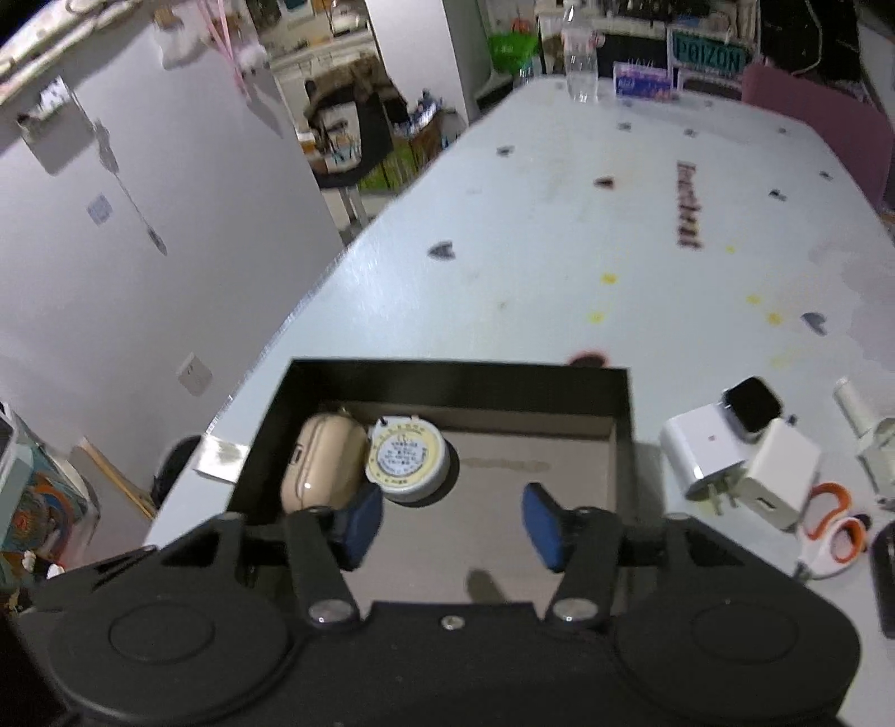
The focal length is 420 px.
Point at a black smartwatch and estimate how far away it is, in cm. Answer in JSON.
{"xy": [752, 403], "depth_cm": 22.8}
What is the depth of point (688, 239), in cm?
35.0
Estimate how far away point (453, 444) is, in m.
0.264
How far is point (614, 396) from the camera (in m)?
0.213
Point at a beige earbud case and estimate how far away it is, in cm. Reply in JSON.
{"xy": [324, 467], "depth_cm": 22.6}
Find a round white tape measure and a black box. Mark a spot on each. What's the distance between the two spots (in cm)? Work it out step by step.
Round white tape measure: pixel (405, 458), depth ≈ 24.5 cm
Black box: pixel (447, 383), depth ≈ 23.4 cm
Difference across the image ≈ 5.1 cm
Depth difference = 24.5 - 23.4 = 1.1 cm
Straight-line distance = √(difference across the image² + depth difference²) = √(5.1² + 1.1²) = 5.2 cm
